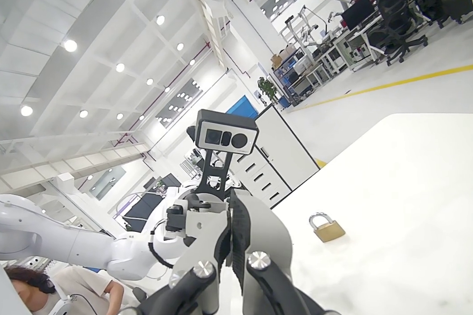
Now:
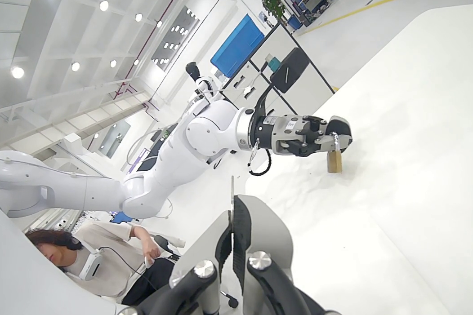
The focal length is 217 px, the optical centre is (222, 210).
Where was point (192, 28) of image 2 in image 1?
[195, 96]
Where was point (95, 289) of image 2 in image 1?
out of view
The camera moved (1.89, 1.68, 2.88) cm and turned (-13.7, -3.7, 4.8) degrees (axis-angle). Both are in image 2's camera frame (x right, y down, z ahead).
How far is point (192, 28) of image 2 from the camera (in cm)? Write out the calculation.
Same point in image 1: (195, 96)
Lens distortion: too large to triangulate
Depth by eye ≈ 582.5 cm
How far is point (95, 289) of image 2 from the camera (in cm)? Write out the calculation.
Same point in image 1: out of view, so can't triangulate
Depth by eye ≈ 113.4 cm
